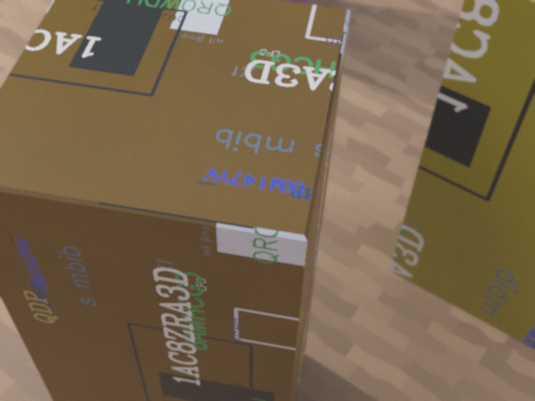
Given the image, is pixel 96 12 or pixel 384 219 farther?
pixel 384 219

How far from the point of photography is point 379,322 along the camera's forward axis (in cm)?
34.2

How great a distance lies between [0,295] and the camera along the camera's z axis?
180 millimetres

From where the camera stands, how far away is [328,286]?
35.4cm

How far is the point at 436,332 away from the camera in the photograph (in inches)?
13.38

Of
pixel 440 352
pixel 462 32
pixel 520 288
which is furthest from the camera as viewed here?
pixel 440 352

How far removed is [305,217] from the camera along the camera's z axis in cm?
14.2

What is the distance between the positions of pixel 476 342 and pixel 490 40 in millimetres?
155

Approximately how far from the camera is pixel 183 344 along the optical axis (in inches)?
7.19

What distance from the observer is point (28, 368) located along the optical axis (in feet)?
1.063

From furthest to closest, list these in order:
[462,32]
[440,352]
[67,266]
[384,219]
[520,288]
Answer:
[384,219] > [440,352] > [520,288] > [462,32] > [67,266]

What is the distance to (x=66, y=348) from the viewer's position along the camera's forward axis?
198mm

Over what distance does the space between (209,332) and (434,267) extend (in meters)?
0.186

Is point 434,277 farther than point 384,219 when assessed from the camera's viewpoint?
No

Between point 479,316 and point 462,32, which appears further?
point 479,316

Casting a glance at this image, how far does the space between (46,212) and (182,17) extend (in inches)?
2.44

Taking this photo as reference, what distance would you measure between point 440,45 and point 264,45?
32.3cm

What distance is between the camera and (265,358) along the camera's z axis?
0.180 metres

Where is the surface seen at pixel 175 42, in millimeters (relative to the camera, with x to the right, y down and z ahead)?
(-22, -38, 174)

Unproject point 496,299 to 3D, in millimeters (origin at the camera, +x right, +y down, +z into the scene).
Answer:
(103, 44, 327)

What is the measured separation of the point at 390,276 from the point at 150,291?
212 millimetres

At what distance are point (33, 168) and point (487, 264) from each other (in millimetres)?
222

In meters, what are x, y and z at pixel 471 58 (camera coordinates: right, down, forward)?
(0.070, -0.048, 0.249)
